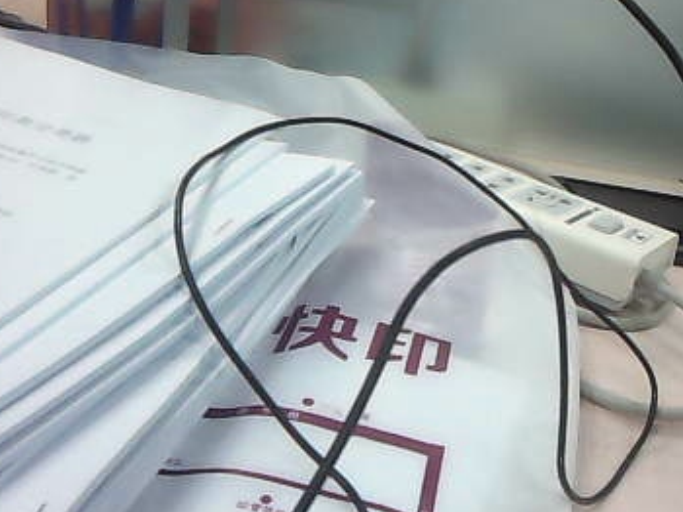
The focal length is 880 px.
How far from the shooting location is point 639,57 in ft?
2.027

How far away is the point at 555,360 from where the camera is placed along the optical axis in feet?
1.231

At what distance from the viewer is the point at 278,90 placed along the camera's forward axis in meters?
0.475

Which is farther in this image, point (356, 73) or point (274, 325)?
point (356, 73)

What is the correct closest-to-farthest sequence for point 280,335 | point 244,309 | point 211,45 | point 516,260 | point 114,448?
point 114,448 → point 244,309 → point 280,335 → point 516,260 → point 211,45

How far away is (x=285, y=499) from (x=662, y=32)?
0.461 metres

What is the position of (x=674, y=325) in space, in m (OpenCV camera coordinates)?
(0.182, 0.039, 0.471)

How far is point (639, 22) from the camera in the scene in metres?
0.562

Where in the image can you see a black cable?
(379, 360)

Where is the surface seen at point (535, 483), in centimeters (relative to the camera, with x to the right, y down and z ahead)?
(7.1, 8.3, 31.9)

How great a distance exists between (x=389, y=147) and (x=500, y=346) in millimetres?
131

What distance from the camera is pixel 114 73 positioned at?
0.453 m

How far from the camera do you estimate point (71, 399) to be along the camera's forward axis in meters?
0.265

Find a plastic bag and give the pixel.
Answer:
[342, 428]

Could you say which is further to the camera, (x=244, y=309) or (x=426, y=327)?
(x=426, y=327)

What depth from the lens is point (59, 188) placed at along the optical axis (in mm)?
348

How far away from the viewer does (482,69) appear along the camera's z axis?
0.639m

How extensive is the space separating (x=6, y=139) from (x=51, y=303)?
117 mm

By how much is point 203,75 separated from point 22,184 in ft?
0.495

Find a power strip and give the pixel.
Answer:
(566,225)
